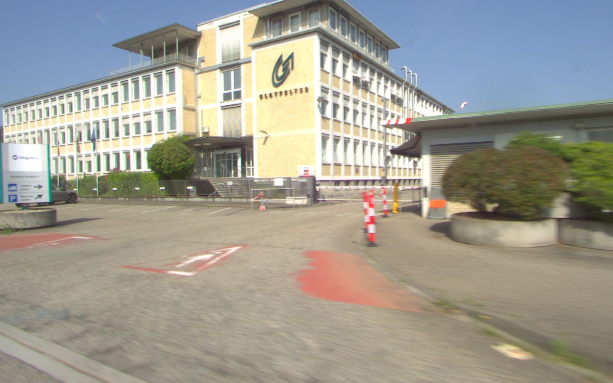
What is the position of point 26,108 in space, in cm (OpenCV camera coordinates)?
(-3561, -1018, 5210)

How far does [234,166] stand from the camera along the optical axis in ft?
114

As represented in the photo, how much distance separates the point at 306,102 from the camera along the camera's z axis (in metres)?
28.9

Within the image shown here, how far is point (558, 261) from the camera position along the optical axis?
651 centimetres

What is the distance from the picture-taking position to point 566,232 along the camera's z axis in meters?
7.91

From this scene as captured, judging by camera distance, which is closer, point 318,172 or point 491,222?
point 491,222

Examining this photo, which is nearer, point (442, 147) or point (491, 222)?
point (491, 222)

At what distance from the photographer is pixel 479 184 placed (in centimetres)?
839

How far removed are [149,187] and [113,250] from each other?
26888 millimetres

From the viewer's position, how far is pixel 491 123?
12352 millimetres

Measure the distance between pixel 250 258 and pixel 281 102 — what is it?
23.7 m

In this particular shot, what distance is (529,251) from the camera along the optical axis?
7.47 m

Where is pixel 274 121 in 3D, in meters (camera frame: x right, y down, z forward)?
(-2.44, -5.19, 30.60)

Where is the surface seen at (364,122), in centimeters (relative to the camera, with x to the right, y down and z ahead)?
(534, -604, 3573)

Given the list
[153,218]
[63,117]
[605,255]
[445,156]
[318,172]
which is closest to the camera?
[605,255]

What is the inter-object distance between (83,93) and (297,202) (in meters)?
34.1

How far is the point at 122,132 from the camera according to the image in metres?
40.6

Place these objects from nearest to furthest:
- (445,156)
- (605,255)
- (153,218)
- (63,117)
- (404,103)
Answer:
(605,255)
(445,156)
(153,218)
(404,103)
(63,117)

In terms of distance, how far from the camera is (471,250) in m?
7.73

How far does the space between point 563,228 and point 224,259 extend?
697cm

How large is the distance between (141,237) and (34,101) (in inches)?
1988

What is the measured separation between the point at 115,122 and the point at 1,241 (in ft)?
110

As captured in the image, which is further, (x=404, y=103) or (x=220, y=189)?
(x=404, y=103)
